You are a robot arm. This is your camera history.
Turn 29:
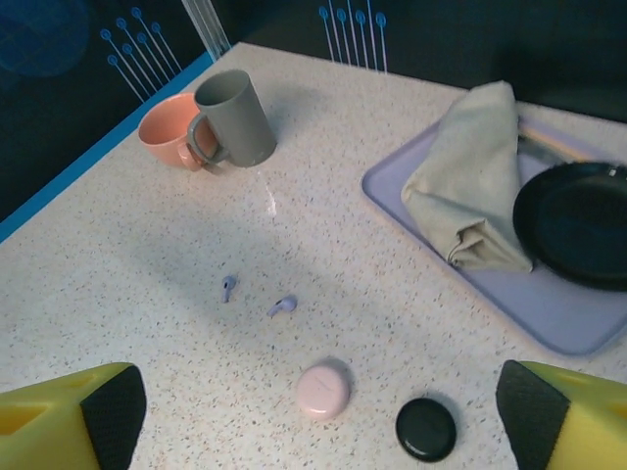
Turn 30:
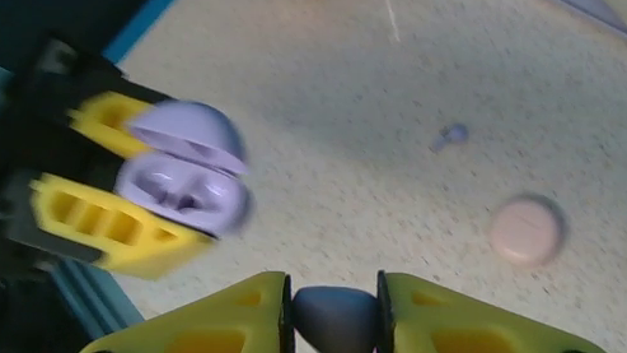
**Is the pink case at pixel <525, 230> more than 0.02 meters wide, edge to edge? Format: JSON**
{"estimate": true}

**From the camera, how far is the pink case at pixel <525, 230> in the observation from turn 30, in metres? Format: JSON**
{"estimate_m": 0.355}

